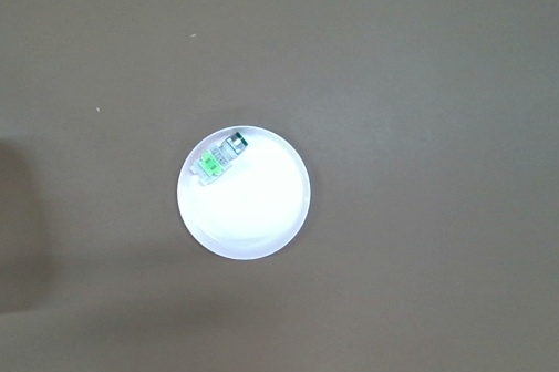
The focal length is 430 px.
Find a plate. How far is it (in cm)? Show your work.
Position in the image: (242, 216)
Opposite edges: (243, 126), (243, 259)
Size in the image = 259 - 126 = 133 px
Physical size: about 18.4 cm
Depth = focal length * physical size / size in the image = 430 * 18.4 / 133 = 59.5 cm
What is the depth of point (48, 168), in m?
0.62
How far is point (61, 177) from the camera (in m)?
0.62
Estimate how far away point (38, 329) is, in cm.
66.0
